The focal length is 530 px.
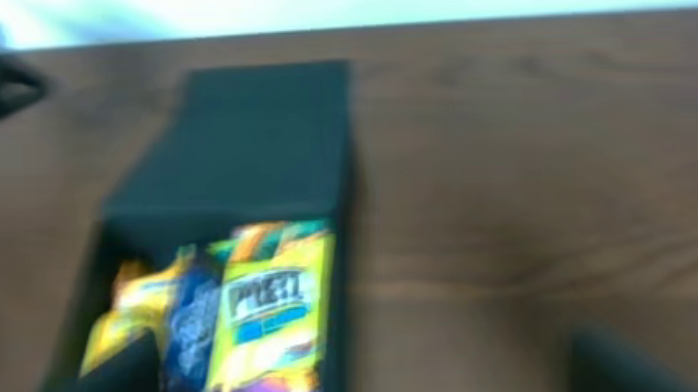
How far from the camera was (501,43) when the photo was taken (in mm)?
599

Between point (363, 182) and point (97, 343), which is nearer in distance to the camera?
point (97, 343)

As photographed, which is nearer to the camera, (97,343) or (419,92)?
(97,343)

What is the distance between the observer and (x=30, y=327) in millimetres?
471

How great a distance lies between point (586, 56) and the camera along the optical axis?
57.5 cm

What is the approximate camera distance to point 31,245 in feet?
1.691

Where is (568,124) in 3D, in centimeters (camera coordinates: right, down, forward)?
(22.2, -7.2, 52.8)

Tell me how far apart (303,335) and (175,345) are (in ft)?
0.332

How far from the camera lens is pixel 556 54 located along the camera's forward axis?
58.1 cm

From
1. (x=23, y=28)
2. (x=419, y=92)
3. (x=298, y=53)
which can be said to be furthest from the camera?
(x=23, y=28)

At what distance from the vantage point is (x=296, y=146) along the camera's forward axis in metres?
0.503

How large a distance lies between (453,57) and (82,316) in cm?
44.6

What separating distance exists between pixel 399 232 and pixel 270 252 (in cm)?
13.1

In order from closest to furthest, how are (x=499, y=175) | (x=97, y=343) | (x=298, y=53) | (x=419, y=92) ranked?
1. (x=97, y=343)
2. (x=499, y=175)
3. (x=419, y=92)
4. (x=298, y=53)

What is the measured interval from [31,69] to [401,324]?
550mm

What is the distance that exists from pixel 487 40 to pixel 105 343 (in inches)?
19.36

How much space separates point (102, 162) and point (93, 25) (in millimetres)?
226

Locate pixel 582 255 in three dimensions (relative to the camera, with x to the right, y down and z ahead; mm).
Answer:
(201, 51, 454)

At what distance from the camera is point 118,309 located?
42.2 cm

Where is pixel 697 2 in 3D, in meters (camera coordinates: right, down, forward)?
(0.417, -0.232, 0.611)

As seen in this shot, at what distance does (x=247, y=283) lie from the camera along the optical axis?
15.45 inches

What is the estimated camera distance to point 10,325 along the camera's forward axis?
0.474m

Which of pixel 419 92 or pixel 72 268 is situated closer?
pixel 72 268
